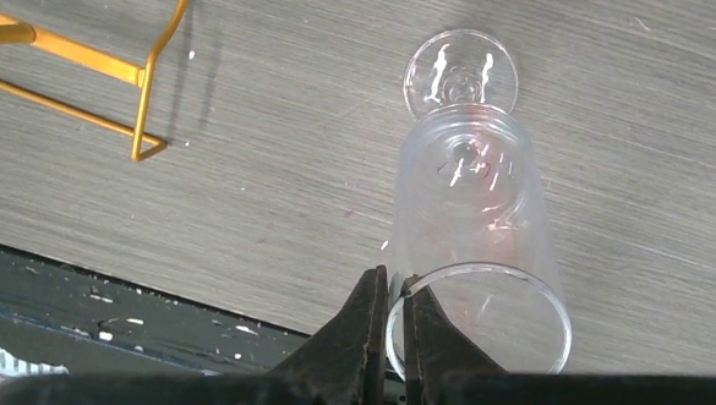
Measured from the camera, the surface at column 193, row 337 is 17.8 inches away.
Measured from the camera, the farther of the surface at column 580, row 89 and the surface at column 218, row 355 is the surface at column 218, row 355.
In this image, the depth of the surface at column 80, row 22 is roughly 14.7 inches.
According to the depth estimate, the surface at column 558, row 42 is 12.9 inches from the camera.
